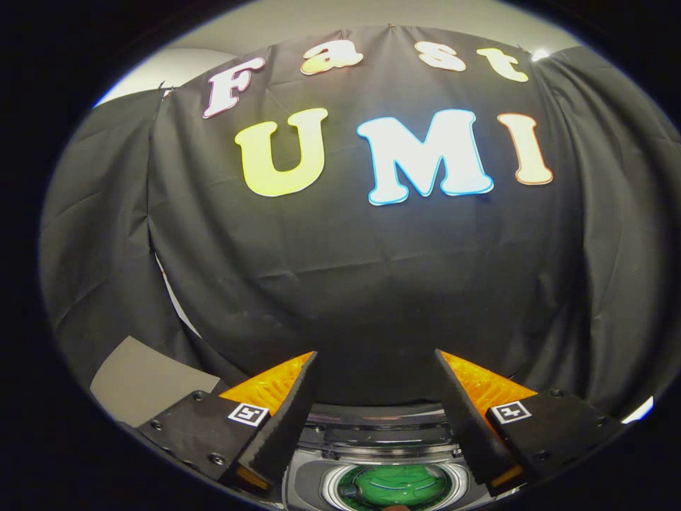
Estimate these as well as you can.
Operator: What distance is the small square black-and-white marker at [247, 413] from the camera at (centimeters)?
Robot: The small square black-and-white marker at [247, 413] sits about 6.6 cm away.
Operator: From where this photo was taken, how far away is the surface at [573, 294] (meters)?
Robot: 0.492 m or so.
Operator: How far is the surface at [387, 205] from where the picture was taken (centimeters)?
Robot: It's 64.1 cm away.
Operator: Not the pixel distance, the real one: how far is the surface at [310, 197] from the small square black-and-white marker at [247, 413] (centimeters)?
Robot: It's about 69.0 cm.
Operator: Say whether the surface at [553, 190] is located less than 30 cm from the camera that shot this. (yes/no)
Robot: no
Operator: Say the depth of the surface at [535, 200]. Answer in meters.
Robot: Close to 0.531 m.
